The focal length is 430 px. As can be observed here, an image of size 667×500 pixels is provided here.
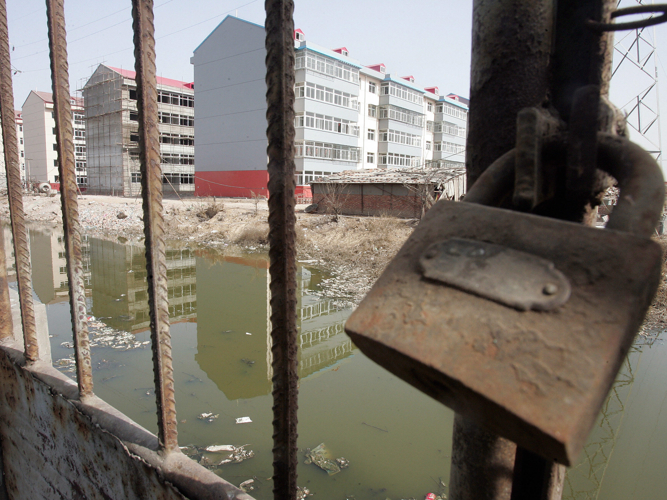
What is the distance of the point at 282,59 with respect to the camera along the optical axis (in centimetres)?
97

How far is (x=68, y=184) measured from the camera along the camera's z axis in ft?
6.18

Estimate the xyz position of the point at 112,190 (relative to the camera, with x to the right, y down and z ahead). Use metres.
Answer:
(-18.32, -4.90, 34.75)

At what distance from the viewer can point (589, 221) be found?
703 millimetres

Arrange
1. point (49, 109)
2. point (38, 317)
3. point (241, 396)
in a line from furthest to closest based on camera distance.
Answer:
1. point (49, 109)
2. point (241, 396)
3. point (38, 317)

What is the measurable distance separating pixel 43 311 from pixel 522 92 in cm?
304

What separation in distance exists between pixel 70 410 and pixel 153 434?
0.67m

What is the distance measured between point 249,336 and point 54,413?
16.3 feet

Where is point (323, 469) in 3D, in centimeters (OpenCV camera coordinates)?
(-10, 204, 394)

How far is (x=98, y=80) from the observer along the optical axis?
3414 cm

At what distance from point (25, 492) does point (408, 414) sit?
3.64 m

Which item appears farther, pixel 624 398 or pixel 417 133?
pixel 417 133

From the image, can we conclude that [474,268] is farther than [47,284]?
No

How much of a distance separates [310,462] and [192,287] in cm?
722

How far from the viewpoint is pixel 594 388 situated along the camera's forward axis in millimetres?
416

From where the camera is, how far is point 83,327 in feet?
6.57

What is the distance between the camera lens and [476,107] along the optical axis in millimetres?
760

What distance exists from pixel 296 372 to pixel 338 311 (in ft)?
24.3

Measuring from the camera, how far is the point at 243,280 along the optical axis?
10.9m

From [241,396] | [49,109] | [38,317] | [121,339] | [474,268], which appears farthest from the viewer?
[49,109]

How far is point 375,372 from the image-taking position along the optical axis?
6023 millimetres

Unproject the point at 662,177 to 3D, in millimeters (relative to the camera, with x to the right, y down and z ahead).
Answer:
(382, -85, 503)

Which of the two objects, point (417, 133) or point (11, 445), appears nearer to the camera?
point (11, 445)
